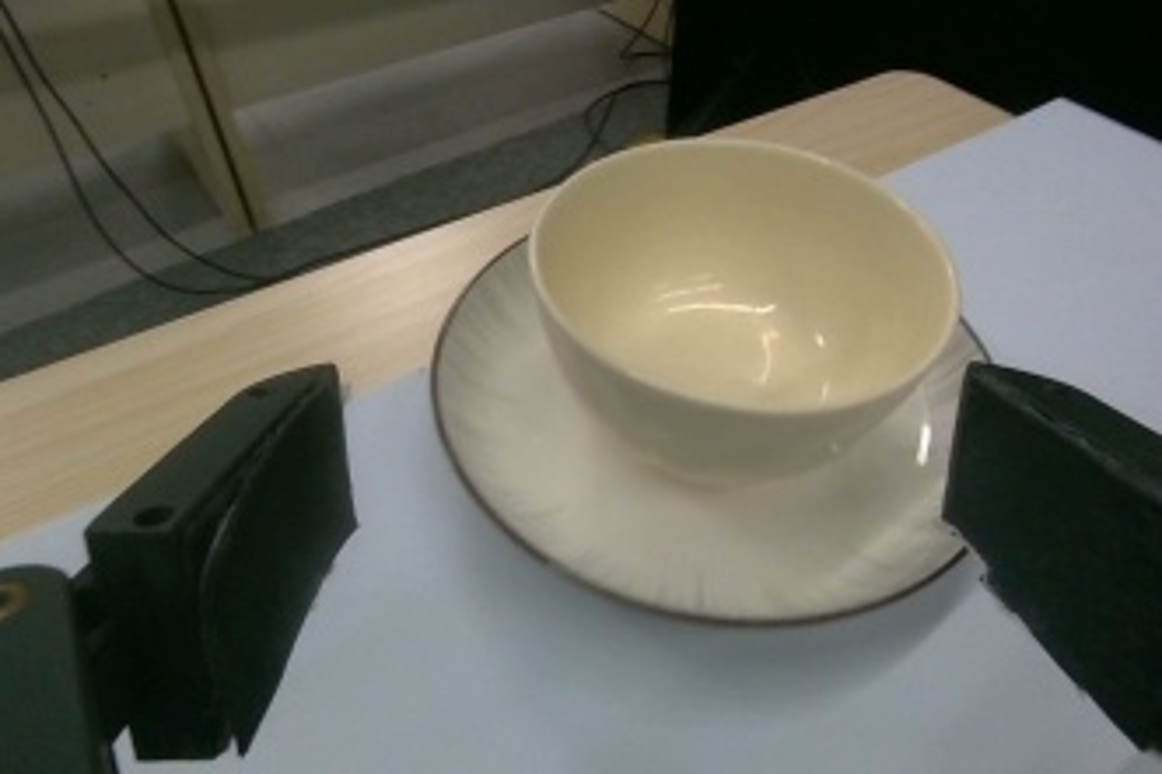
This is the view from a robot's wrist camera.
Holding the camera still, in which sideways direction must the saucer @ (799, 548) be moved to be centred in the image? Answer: Left
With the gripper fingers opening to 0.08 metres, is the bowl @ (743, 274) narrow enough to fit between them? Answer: Nope
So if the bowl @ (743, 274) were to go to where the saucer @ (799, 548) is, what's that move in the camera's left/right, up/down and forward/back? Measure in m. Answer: Right 0.00 metres; down 0.09 metres; back 0.05 metres
